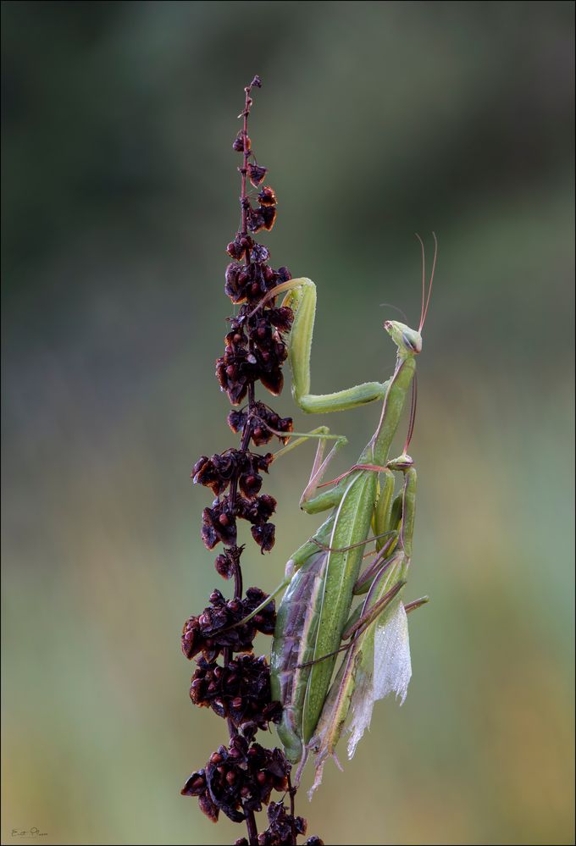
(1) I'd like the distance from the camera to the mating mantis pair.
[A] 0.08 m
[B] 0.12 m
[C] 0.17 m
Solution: C
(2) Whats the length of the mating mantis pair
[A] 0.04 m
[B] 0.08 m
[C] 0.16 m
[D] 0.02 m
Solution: B
